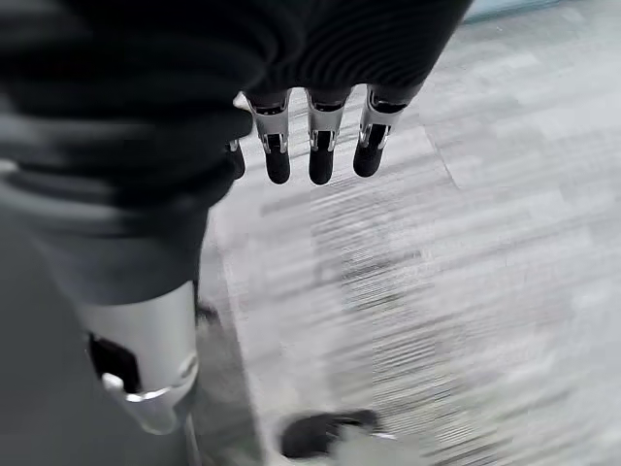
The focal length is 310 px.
Now find how far the spot at pixel column 312, row 356 is from the spot at pixel column 470, row 138. [cm]
=> approx. 60.7 cm
Now find how far the spot at pixel column 518, row 397 is from the spot at pixel column 178, row 151. [cm]
=> approx. 69.1 cm
Now find how far the spot at pixel column 460, row 187 is from the spot at pixel column 63, row 308. [cm]
=> approx. 72.0 cm
Say the depth of the spot at pixel column 460, row 187. [cm]
=> approx. 67.6 cm
Compute the depth difference, the spot at pixel column 470, row 138 minus the spot at pixel column 312, row 356. [cm]
=> approx. 11.1 cm
